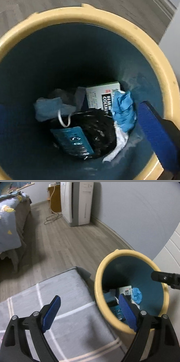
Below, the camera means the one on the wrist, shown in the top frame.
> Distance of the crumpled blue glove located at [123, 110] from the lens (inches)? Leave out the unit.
12.1
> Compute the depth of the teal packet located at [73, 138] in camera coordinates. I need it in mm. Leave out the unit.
322
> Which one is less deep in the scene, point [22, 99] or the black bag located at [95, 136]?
point [22, 99]
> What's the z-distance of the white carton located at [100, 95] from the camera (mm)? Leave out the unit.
343
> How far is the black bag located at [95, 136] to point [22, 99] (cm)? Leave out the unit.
16.0
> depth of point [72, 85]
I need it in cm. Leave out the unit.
38.6
